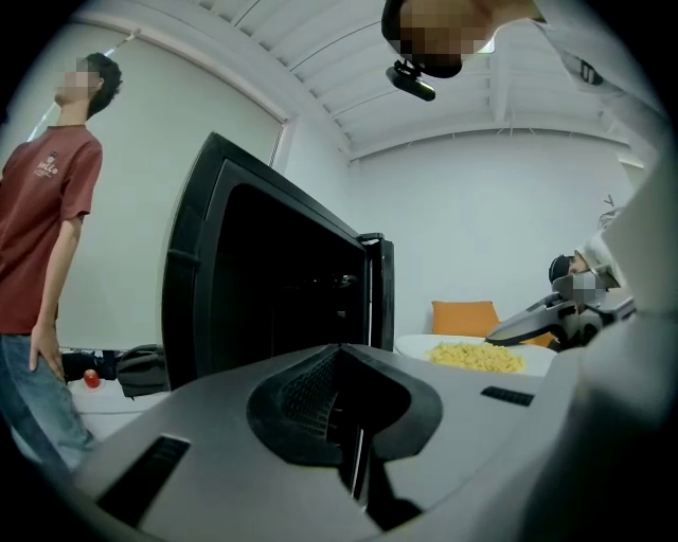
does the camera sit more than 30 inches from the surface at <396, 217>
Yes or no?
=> yes
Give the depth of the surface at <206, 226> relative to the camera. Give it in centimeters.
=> about 9.0 centimeters
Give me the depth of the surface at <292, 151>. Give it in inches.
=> about 44.2 inches
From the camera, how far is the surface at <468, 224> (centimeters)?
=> about 123.6 centimeters
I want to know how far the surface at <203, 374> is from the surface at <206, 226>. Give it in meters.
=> about 0.115 meters
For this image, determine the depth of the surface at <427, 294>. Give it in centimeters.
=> about 136.5 centimeters
